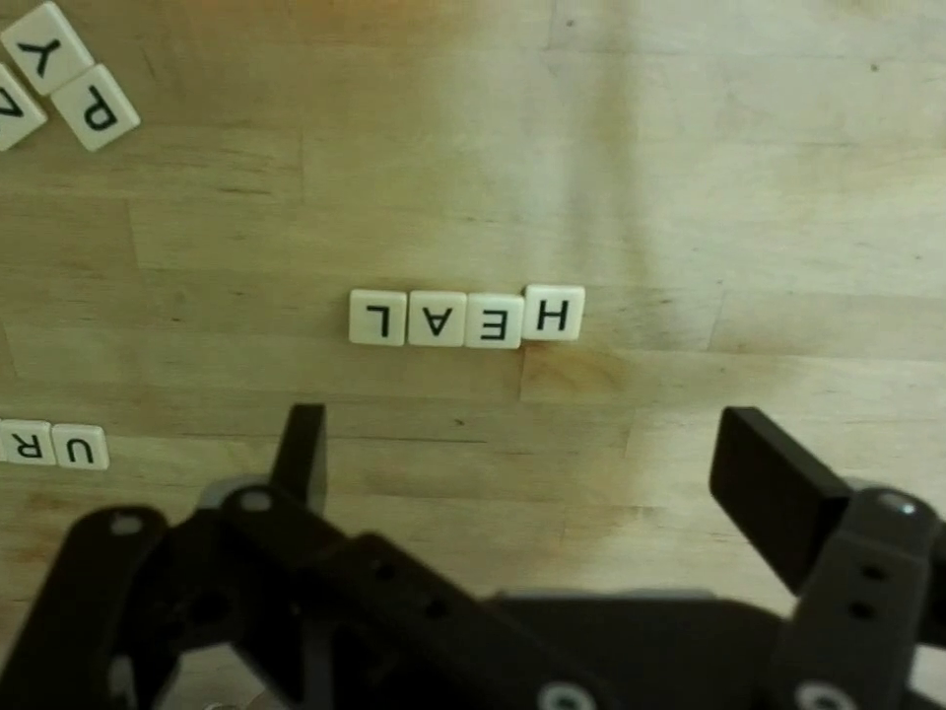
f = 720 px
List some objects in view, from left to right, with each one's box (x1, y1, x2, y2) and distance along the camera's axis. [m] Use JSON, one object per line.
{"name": "white letter tile", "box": [0, 2, 95, 96], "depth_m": 0.200}
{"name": "white letter tile", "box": [0, 419, 56, 465], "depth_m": 0.274}
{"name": "white letter tile", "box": [51, 64, 141, 152], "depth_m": 0.207}
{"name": "white letter tile", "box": [51, 424, 109, 470], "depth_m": 0.274}
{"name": "white letter tile", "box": [349, 289, 408, 346], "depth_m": 0.241}
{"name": "white letter tile", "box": [407, 291, 467, 347], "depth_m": 0.240}
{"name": "white letter tile", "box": [465, 293, 524, 349], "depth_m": 0.238}
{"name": "white letter tile", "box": [522, 285, 585, 341], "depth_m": 0.236}

